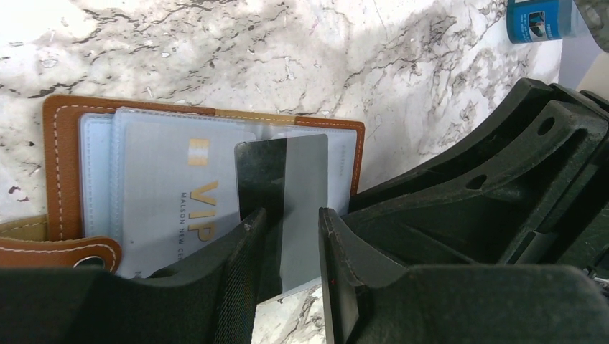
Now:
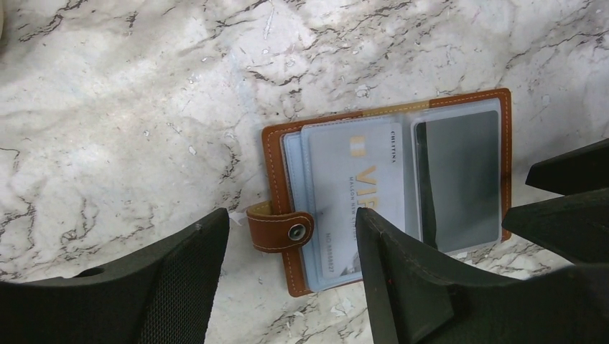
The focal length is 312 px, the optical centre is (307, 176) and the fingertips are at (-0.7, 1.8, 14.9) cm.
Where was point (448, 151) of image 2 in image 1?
[306, 175]
